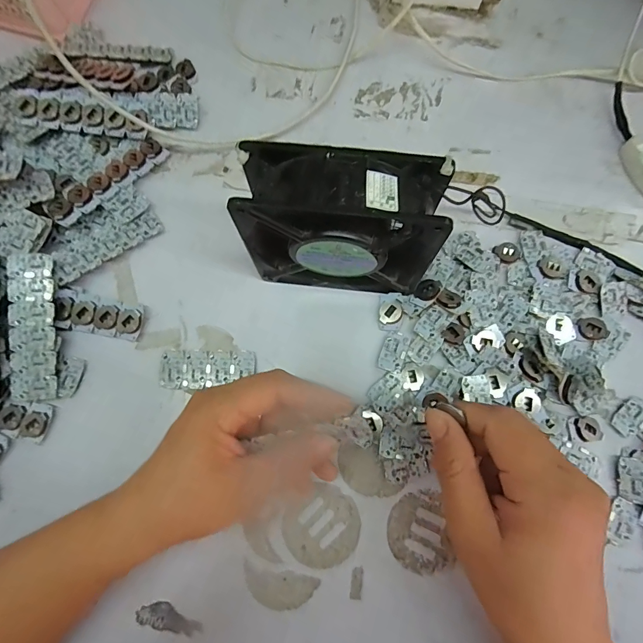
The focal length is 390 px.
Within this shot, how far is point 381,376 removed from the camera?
0.29 m

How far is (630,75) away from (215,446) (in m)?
0.45

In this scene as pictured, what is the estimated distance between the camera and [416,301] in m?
0.30

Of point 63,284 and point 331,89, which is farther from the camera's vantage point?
point 331,89

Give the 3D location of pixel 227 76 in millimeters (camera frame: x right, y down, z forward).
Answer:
(-89, -230, 362)

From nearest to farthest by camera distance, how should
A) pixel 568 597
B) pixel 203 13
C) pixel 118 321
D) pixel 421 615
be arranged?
pixel 568 597, pixel 421 615, pixel 118 321, pixel 203 13

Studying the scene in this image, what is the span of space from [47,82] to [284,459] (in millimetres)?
397

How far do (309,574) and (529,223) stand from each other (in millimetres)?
315

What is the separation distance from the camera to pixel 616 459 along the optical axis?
0.891 feet

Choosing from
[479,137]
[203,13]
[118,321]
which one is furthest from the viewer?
[203,13]

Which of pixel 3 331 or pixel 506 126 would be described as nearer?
pixel 3 331

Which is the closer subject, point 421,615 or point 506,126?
point 421,615

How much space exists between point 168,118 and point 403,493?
1.202ft

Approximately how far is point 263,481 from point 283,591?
0.340 ft

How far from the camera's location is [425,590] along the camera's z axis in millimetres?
262

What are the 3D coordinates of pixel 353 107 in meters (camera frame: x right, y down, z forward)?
(0.030, -0.197, 0.354)

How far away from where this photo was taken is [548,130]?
340mm

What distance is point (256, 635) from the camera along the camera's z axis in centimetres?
25.5

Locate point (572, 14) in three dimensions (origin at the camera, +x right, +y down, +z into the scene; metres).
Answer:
(0.242, -0.297, 0.372)

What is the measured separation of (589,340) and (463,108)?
8.99 inches

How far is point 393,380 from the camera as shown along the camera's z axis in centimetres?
28.8

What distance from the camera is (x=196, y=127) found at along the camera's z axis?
1.145ft

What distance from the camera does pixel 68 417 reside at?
29.2 centimetres
